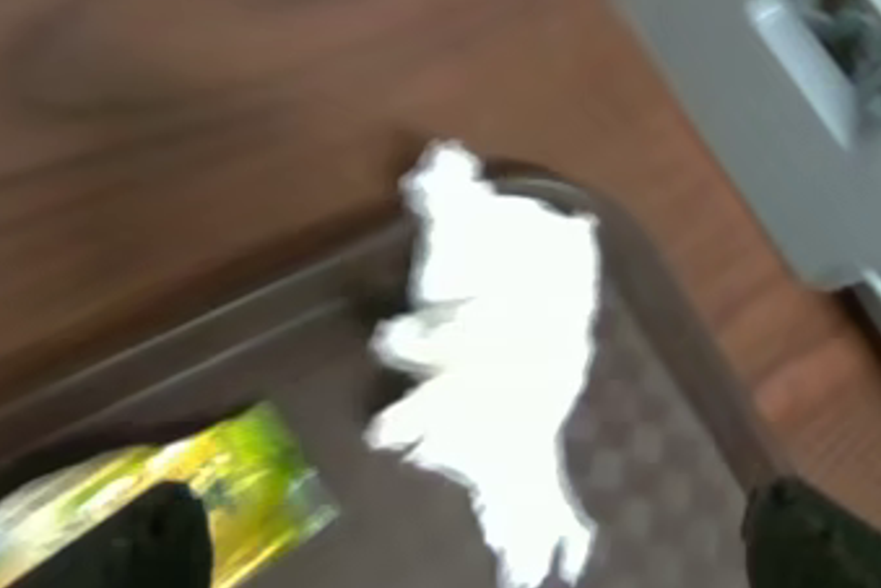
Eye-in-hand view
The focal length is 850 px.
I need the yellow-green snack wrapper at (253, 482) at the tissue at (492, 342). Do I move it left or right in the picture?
right

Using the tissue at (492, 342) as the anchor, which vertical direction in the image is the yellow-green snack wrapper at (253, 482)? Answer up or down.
down

